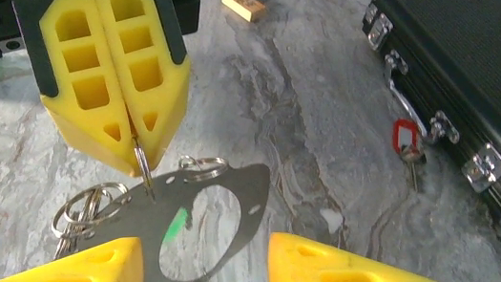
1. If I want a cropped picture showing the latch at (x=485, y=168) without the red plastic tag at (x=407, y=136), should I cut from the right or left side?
Left
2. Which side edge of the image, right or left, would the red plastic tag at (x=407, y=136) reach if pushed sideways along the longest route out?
Left
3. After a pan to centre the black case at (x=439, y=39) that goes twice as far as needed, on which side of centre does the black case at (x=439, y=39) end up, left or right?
Left
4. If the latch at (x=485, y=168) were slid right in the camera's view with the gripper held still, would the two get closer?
No
